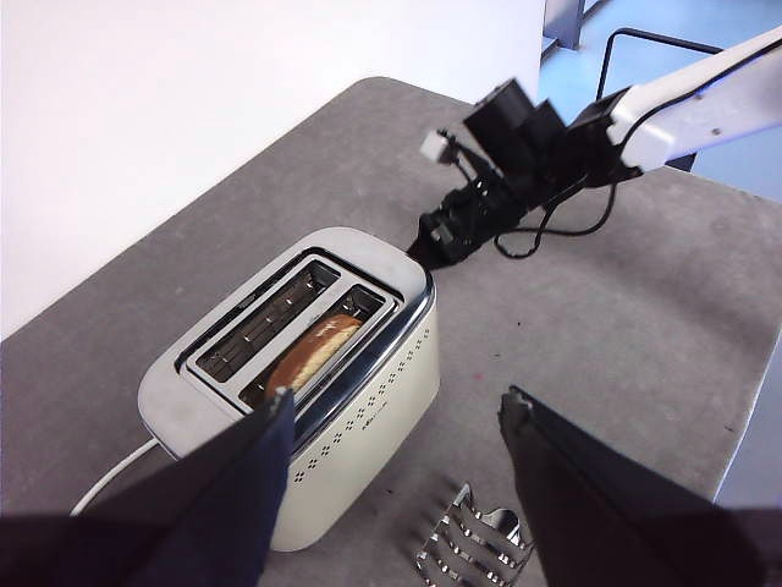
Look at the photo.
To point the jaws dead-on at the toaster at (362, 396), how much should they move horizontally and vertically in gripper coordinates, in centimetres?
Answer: 3.0 left and 15.7 down
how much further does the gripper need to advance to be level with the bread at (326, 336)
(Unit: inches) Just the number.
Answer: 11.8
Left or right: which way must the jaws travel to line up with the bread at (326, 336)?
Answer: left
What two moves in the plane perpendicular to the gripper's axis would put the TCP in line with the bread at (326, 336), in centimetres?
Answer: 6.1 left and 12.1 down
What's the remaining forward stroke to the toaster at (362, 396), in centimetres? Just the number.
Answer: 26.5
